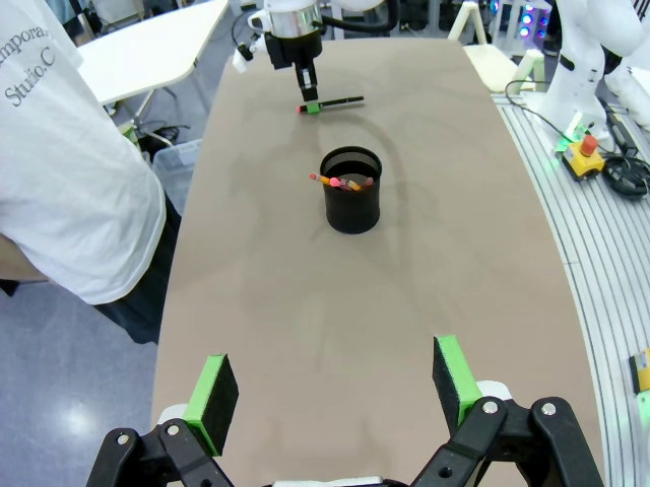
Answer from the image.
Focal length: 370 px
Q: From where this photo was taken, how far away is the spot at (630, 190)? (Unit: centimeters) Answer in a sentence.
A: Looking through the camera, the spot at (630, 190) is about 65.8 centimeters away.
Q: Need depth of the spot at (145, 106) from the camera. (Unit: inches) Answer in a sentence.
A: The camera is separated from the spot at (145, 106) by 85.3 inches.
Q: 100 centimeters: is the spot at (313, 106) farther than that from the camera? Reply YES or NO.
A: NO
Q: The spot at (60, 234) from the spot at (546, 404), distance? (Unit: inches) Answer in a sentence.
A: The straight-line distance between the spot at (60, 234) and the spot at (546, 404) is 25.5 inches.
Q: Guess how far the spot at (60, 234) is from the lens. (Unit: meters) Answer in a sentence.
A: Measured from the camera, the spot at (60, 234) is 0.490 meters away.
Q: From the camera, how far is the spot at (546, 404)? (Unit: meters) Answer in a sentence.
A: From where the picture was taken, the spot at (546, 404) is about 0.087 meters away.
